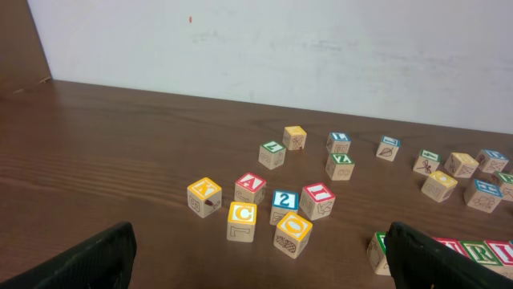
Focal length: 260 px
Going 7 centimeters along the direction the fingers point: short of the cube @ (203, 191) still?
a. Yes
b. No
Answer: a
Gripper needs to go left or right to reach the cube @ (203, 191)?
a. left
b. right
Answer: a
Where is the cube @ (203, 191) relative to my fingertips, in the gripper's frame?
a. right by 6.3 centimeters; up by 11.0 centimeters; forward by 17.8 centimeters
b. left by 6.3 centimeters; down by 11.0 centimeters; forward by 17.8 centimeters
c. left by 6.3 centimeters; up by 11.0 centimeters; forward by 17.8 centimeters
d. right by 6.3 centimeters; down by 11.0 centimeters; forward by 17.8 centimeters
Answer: b
